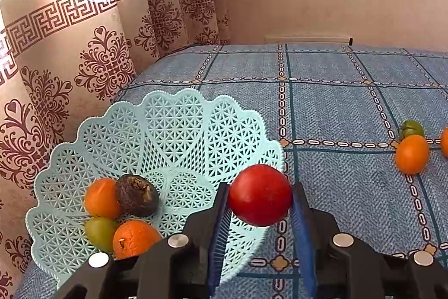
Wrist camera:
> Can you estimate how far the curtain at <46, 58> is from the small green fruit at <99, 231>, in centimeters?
~31.5 cm
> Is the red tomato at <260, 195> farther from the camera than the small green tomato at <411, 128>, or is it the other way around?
I'd go with the small green tomato.
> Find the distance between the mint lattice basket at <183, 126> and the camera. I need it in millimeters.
That's 265 mm.
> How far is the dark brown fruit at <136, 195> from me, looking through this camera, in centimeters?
It's roughly 19.1 cm from the lens.
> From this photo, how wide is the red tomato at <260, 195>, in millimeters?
Maybe 28 mm.
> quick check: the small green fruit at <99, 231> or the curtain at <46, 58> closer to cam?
the small green fruit
